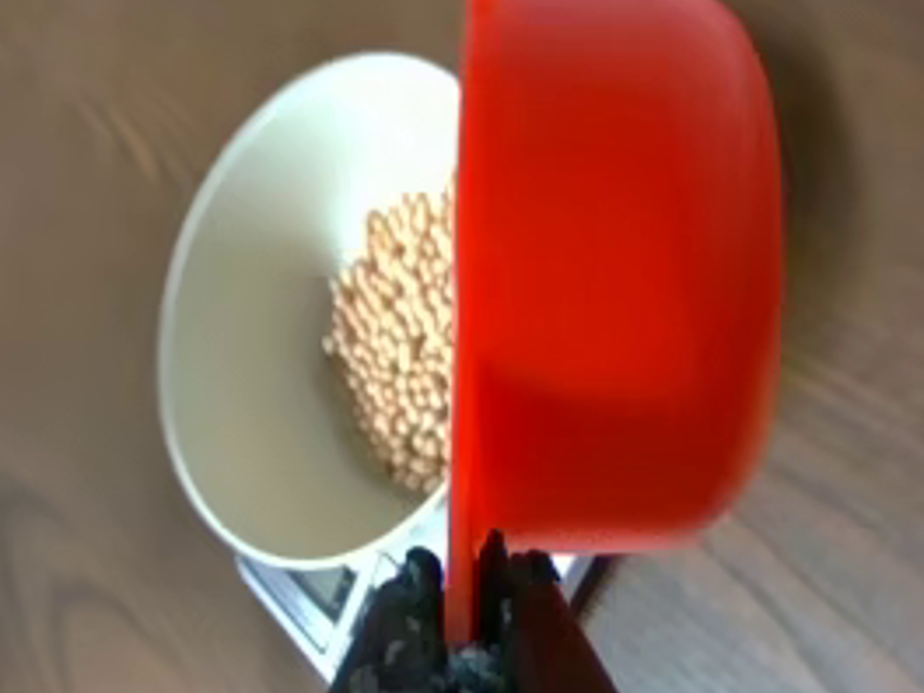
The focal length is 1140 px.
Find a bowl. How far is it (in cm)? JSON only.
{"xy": [348, 145], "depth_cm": 41.6}
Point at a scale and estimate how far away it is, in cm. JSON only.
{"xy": [316, 596], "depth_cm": 45.7}
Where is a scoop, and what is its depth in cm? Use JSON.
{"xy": [621, 250], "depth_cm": 9.6}
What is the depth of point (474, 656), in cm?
7.8
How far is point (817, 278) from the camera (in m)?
0.367
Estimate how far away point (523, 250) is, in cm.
9.5
